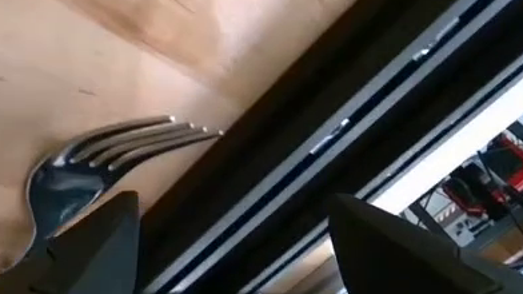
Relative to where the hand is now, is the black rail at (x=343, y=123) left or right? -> right
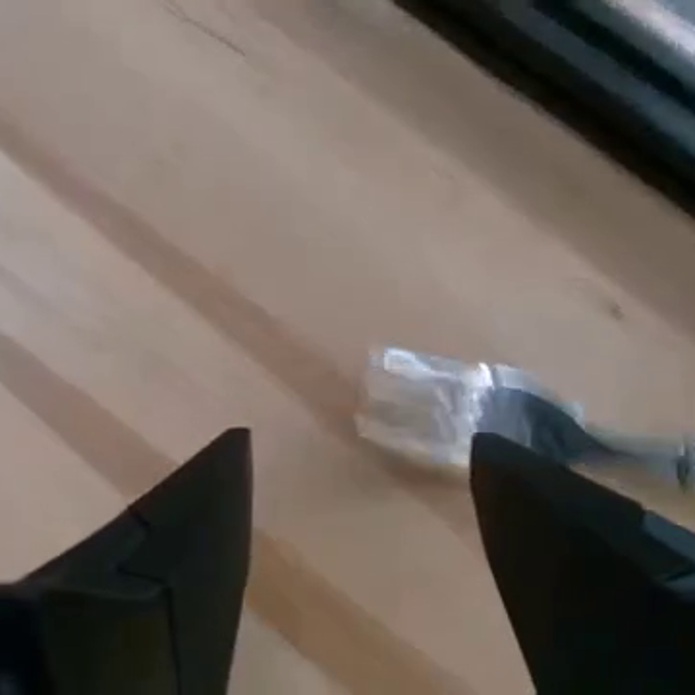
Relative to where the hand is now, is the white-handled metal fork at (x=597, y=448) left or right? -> right
